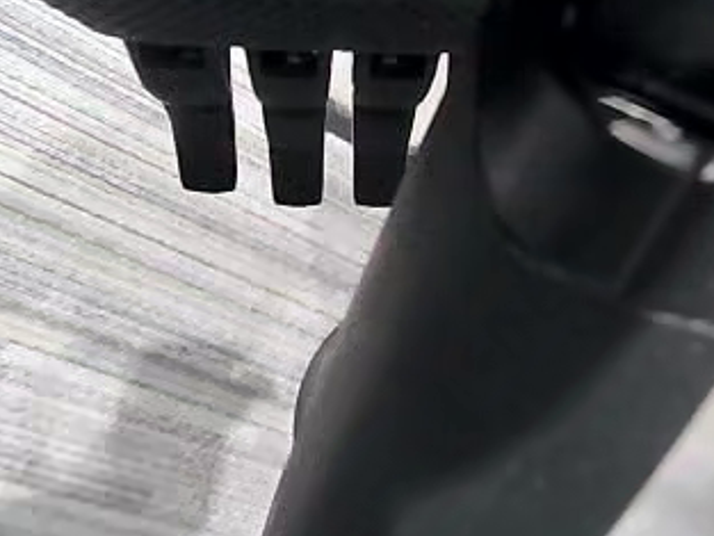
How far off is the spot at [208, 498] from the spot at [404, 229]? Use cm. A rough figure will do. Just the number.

61

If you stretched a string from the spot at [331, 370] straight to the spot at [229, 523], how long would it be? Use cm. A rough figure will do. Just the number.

59

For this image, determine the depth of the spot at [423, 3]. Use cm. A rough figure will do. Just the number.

6

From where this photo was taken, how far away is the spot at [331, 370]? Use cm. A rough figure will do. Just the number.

9

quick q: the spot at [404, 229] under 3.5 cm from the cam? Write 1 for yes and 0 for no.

0

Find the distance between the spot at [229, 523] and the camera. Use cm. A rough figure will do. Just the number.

63

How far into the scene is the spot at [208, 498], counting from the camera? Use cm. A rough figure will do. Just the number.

62

